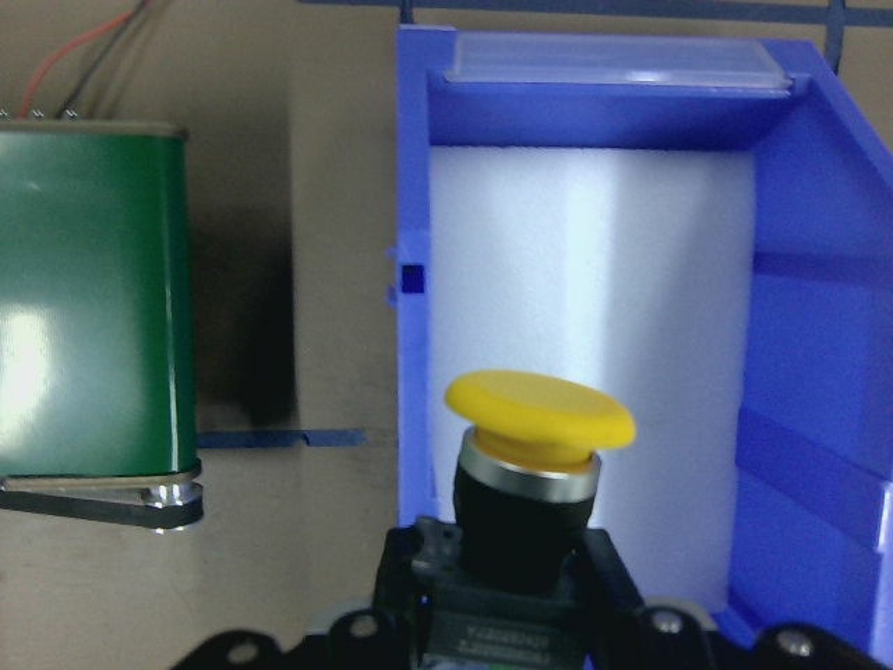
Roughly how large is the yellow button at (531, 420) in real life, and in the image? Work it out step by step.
Actual span ~ 4.2 cm
Endpoints: (448, 404), (631, 441)
Span in pixels = sqrt((631 - 448)**2 + (441 - 404)**2) = 187 px
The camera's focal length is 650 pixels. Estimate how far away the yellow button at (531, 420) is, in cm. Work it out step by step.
Distance = focal length * actual span / span in pixels = 650 * 4.2 / 187 = 14.6 cm
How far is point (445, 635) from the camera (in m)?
0.133
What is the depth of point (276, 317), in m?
0.356
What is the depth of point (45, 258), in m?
0.279
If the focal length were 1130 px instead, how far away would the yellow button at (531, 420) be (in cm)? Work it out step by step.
Distance = focal length * actual span / span in pixels = 1130 * 4.2 / 187 = 25.4 cm
